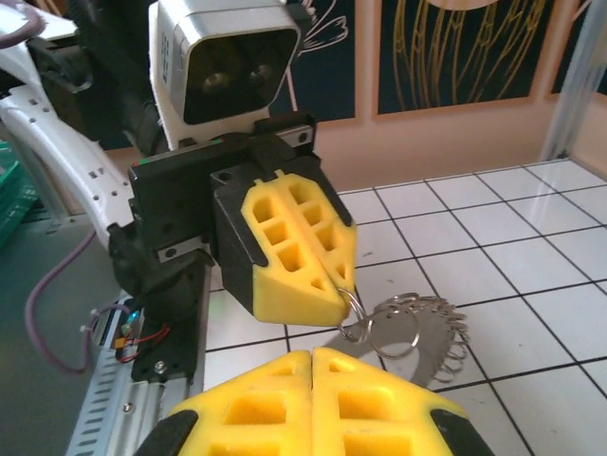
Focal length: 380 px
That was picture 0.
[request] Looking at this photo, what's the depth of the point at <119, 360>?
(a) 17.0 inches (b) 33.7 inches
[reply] (a) 17.0 inches
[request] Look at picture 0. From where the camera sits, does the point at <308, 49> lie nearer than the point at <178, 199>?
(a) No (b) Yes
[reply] (a) No
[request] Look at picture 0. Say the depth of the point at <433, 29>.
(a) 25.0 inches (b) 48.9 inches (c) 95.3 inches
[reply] (a) 25.0 inches
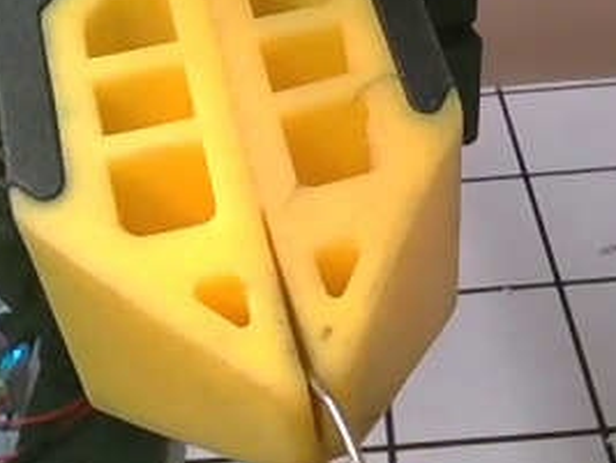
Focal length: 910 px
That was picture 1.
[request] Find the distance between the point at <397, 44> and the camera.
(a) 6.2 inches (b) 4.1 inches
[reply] (b) 4.1 inches
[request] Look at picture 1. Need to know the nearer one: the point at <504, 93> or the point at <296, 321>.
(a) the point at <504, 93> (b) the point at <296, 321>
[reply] (b) the point at <296, 321>
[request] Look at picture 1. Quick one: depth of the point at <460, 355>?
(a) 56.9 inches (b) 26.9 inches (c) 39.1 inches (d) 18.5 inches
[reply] (d) 18.5 inches
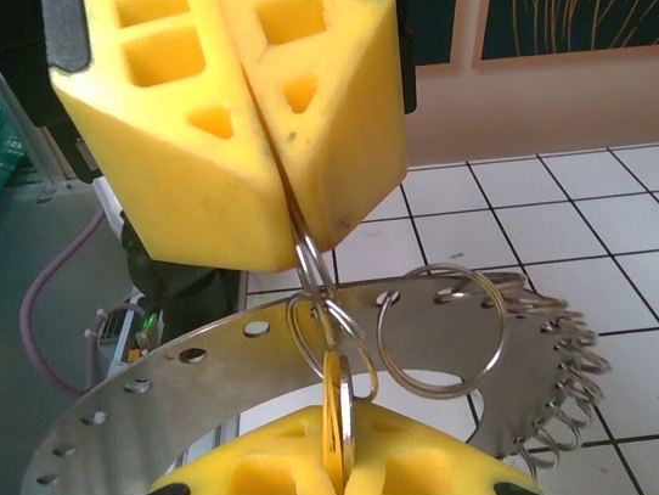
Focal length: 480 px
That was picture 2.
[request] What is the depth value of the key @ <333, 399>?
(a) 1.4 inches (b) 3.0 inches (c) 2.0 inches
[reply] (b) 3.0 inches
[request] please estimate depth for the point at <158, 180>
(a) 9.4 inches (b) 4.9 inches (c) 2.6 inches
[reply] (c) 2.6 inches
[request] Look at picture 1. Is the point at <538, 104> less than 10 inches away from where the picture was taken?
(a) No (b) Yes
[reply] (a) No
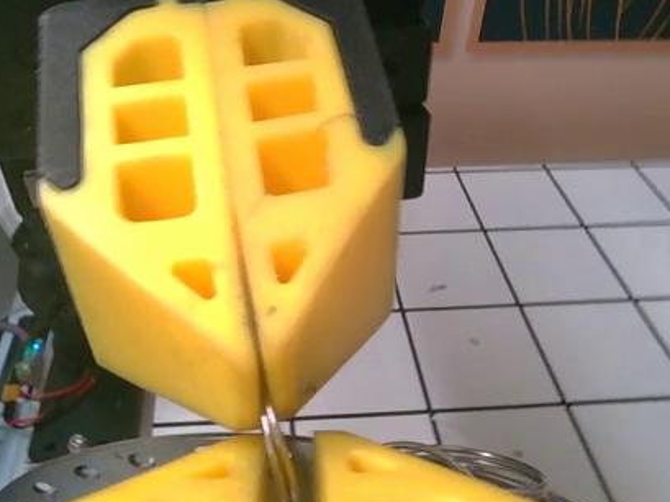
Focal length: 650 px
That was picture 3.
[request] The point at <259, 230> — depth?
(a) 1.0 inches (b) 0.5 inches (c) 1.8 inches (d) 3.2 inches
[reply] (d) 3.2 inches
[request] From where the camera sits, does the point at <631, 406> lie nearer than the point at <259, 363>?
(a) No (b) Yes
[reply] (a) No
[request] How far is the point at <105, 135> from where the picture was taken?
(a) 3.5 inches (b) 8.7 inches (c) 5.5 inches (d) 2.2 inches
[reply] (a) 3.5 inches
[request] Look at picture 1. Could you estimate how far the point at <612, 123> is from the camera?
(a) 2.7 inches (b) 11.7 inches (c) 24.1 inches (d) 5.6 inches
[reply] (c) 24.1 inches
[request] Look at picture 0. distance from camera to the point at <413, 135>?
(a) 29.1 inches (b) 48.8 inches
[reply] (a) 29.1 inches
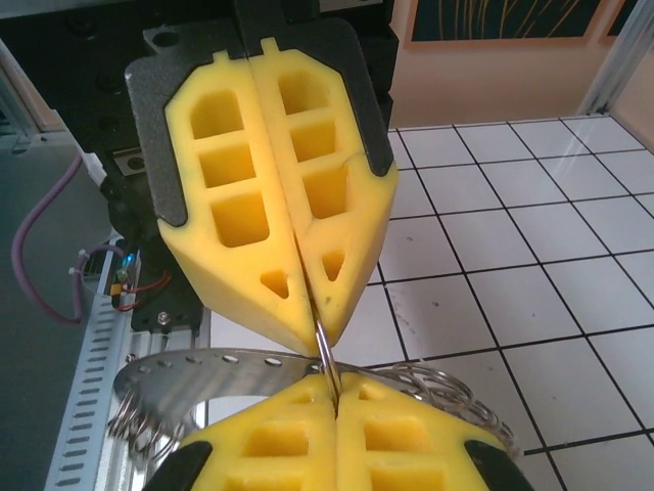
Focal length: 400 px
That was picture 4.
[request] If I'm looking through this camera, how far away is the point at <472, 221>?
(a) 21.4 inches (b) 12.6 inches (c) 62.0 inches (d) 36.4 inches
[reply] (a) 21.4 inches
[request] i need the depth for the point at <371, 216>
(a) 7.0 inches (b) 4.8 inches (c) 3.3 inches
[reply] (c) 3.3 inches
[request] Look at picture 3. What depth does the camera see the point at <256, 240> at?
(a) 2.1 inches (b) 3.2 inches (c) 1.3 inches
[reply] (b) 3.2 inches
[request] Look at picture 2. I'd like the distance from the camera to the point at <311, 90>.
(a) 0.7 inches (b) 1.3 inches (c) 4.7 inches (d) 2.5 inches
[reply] (d) 2.5 inches
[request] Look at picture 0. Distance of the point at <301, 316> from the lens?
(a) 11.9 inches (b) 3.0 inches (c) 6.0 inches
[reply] (c) 6.0 inches
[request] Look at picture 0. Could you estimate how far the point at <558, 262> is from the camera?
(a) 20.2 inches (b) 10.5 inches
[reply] (a) 20.2 inches
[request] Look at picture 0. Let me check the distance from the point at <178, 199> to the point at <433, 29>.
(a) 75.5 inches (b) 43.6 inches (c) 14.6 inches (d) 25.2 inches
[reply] (d) 25.2 inches
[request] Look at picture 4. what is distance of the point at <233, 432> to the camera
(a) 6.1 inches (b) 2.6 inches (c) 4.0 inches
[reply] (b) 2.6 inches
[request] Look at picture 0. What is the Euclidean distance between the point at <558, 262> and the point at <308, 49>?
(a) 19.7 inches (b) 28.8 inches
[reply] (a) 19.7 inches
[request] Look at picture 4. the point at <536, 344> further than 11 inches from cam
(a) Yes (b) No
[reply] (a) Yes
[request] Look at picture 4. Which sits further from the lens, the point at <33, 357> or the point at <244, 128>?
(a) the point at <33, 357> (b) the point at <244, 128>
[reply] (a) the point at <33, 357>
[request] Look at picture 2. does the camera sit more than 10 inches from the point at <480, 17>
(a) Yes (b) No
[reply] (a) Yes
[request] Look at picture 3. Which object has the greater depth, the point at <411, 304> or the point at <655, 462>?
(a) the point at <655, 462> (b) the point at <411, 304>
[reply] (b) the point at <411, 304>
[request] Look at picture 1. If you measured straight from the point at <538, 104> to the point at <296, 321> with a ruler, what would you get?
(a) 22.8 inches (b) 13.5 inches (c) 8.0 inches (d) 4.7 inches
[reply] (a) 22.8 inches
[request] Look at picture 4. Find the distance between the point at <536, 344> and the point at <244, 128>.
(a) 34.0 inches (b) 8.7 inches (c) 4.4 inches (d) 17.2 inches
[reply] (d) 17.2 inches
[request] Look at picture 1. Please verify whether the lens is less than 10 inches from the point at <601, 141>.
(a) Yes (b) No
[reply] (b) No
